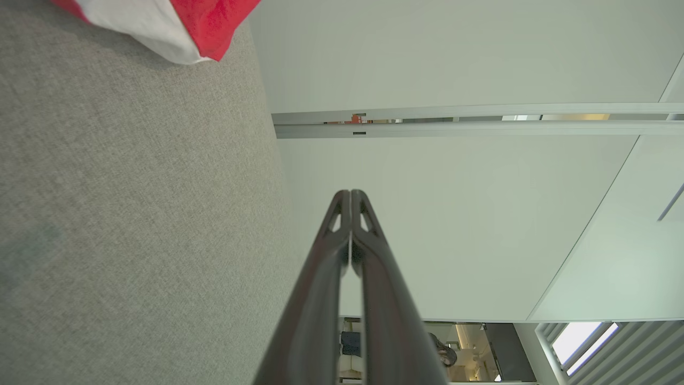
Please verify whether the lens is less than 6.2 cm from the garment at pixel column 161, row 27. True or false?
False.
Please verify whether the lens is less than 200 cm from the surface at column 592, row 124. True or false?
True.
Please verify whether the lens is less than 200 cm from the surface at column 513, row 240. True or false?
True.
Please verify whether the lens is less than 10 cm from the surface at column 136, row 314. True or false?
False.
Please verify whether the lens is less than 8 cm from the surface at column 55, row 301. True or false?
False.
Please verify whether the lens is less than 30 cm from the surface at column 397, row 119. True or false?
False.
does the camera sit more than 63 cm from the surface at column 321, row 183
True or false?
True.
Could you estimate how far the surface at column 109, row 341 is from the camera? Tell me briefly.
Looks like 13.6 cm.
